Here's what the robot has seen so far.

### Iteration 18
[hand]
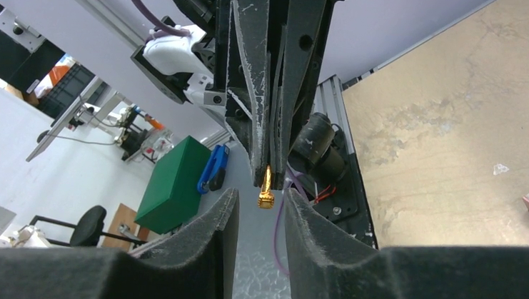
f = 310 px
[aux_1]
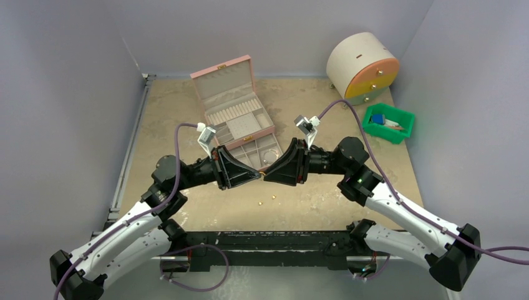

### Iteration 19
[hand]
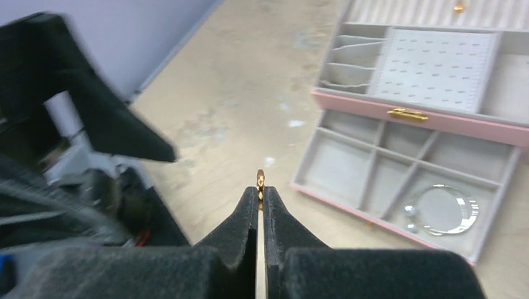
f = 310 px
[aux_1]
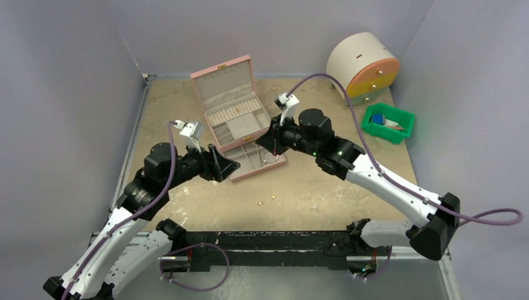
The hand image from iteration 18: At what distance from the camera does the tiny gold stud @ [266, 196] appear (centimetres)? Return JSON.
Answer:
{"result_cm": 14.4}
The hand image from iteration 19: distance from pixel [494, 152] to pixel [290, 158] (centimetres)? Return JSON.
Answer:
{"result_cm": 24.7}
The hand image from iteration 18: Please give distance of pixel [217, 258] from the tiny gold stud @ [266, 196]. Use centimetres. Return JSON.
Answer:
{"result_cm": 6.9}
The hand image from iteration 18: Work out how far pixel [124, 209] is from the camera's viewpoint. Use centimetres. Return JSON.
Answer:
{"result_cm": 261.7}
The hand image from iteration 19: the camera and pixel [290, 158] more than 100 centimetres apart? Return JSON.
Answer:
{"result": false}
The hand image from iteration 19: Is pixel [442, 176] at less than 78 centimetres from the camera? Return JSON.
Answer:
{"result": true}
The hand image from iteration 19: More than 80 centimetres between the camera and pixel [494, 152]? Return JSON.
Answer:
{"result": false}
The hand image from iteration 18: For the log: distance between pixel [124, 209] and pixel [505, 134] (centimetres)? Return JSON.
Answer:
{"result_cm": 272.9}
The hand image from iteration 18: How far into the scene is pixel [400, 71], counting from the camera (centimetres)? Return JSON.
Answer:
{"result_cm": 62.6}
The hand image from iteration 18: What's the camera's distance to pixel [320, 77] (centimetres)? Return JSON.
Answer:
{"result_cm": 77.3}
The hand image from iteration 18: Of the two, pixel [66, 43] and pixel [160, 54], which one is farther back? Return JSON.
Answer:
{"result": "pixel [66, 43]"}
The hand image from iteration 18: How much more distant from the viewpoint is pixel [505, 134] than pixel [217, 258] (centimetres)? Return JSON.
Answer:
{"result_cm": 33.8}
